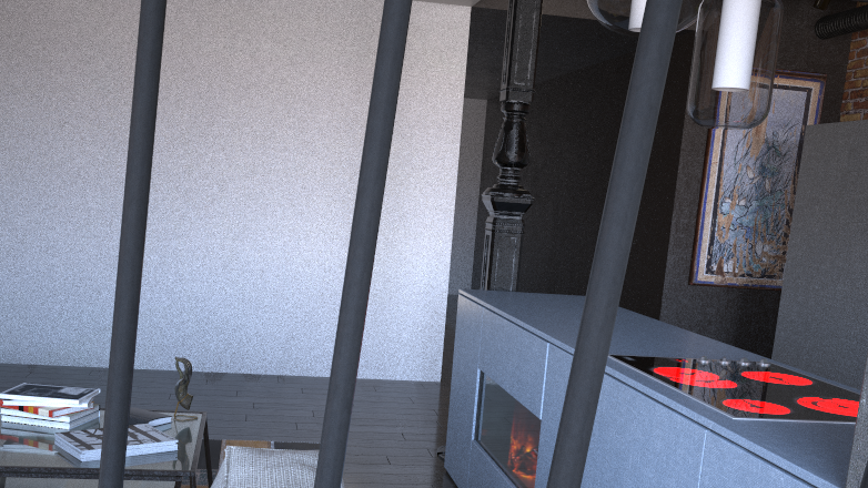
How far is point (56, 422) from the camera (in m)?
3.314
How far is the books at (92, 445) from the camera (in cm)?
304.5
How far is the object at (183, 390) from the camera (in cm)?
344.8
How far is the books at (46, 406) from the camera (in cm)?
331.0
